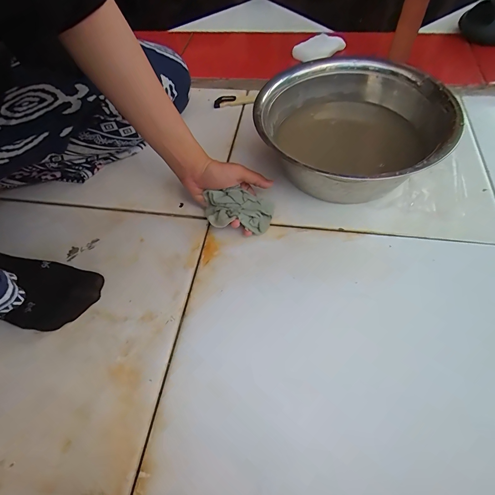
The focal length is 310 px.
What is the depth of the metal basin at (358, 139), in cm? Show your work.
Endpoints: (254, 124), (464, 124)
True size ≈ 31.0 cm
Apparent size = 464 - 254 = 210 px
Distance from the camera = focal length * true size / apparent size = 310 * 31.0 / 210 = 45.8 cm
